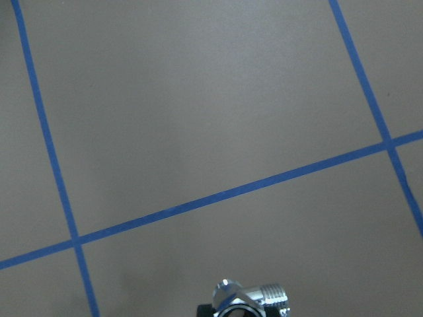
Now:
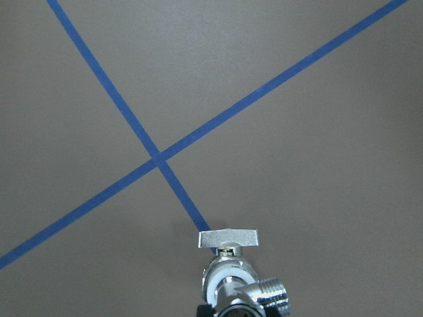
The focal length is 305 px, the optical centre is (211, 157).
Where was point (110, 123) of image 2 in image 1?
[51, 199]
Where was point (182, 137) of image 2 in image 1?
[98, 230]
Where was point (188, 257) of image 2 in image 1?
out of view
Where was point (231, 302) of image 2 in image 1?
moved
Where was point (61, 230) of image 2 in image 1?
out of view
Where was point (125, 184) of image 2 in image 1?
[48, 252]
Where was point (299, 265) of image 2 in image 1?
out of view
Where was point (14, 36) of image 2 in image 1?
out of view
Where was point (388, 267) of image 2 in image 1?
out of view
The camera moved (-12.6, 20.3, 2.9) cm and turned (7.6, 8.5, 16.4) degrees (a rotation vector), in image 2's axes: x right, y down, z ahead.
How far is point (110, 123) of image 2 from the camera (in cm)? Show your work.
Match in image 1: (51, 199)
Lens distortion: small
With the camera's turn undone = (51, 199) rotated by (-7.6, -8.5, -16.4) degrees = (8, 304)
Shift in y = 304 - 123 = 181 px
Pixels from centre = 304 - 157 = 147 px
Depth = (focal length * move down - pixels from centre * move ahead) / shift = (305 * 20.3 - 147 * 2.9) / 181 = (6191.5 - 426.3) / 181 = 5765.2 / 181 = 31.9 cm
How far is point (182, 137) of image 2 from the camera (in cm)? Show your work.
Match in image 1: (98, 230)
Lens distortion: small
With the camera's turn undone = (98, 230) rotated by (-7.6, -8.5, -16.4) degrees = (72, 320)
Shift in y = 320 - 137 = 183 px
Pixels from centre = 320 - 157 = 163 px
Depth = (focal length * move down - pixels from centre * move ahead) / shift = (305 * 20.3 - 163 * 2.9) / 183 = (6191.5 - 472.7) / 183 = 5718.8 / 183 = 31.3 cm
